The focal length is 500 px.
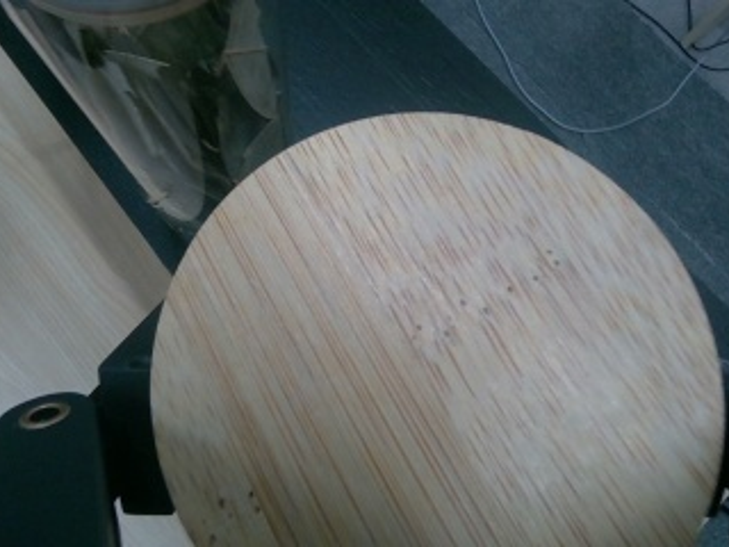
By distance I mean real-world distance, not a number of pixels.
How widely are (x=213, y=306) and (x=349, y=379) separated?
0.022m

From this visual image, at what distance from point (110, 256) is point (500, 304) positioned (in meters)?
0.462

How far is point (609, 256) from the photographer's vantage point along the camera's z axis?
7.2 cm

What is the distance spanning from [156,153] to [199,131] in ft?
0.061

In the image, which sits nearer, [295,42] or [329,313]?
[329,313]

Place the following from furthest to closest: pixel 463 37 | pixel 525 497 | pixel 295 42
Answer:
pixel 463 37 > pixel 295 42 > pixel 525 497

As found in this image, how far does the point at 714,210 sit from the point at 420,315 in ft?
4.867

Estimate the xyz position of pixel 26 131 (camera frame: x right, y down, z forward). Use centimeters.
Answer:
(-33.6, -14.1, 48.2)

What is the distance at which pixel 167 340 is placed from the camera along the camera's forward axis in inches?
2.76

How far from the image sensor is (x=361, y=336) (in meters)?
0.069

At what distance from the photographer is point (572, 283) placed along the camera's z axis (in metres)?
0.071

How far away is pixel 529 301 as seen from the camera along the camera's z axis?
0.230ft

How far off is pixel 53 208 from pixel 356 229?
49.2 cm

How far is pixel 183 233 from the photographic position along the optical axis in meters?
0.228

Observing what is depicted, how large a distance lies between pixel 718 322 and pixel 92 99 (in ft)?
0.930

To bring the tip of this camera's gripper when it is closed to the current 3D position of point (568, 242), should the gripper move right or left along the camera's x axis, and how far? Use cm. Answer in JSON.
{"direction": "right", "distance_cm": 2.2}

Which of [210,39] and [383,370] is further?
[210,39]

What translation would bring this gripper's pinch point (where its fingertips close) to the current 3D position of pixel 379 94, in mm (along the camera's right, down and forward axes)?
(1, -105, 154)

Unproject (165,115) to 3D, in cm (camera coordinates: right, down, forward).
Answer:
(-5.5, -4.4, 13.5)

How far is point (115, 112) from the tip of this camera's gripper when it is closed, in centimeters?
9.4

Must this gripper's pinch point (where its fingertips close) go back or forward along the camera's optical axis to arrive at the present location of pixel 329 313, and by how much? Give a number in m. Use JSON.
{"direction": "back", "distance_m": 0.043}

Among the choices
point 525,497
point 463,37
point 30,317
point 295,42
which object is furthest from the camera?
point 463,37

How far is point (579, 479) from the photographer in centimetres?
6.5

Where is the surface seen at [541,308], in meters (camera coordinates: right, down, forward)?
(0.025, 0.005, 0.070)

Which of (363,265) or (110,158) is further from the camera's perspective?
(110,158)

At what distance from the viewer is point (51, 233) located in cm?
45.6

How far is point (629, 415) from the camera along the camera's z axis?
0.221 feet
